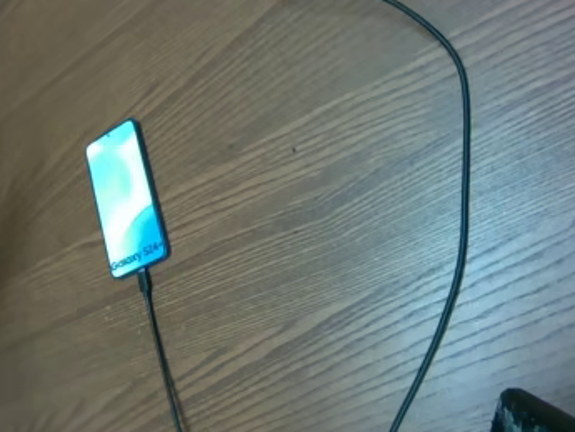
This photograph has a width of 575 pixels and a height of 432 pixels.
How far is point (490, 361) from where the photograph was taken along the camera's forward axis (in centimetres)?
39.4

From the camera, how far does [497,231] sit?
40.4 cm

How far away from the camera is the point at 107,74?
59.5cm

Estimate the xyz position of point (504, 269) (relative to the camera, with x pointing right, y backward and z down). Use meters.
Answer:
(0.152, -0.399, 0.038)

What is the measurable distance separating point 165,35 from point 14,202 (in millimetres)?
279

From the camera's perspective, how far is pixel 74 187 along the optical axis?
1.946 ft

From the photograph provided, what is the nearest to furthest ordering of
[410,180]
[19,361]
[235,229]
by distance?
[410,180] → [235,229] → [19,361]

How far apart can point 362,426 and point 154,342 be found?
0.213m

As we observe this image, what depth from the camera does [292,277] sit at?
466mm

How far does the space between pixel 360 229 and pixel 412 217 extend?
42mm

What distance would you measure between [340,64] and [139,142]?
22.1 centimetres

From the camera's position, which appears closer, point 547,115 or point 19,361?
point 547,115

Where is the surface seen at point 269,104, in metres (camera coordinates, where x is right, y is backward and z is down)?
(-0.018, -0.499, -0.103)

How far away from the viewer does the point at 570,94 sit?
1.302ft

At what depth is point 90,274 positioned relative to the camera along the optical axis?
564 millimetres

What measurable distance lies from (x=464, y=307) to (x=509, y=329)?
32mm

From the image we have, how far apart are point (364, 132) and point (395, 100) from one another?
35 millimetres

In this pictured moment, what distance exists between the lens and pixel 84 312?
56.2 cm

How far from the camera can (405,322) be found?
0.422 m

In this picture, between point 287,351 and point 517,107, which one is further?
point 287,351

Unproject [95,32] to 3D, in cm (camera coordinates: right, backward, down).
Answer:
(-22.5, -61.3, -21.5)

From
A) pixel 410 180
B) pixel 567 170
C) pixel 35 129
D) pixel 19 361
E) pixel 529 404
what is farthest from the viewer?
pixel 35 129

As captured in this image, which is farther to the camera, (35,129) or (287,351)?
(35,129)
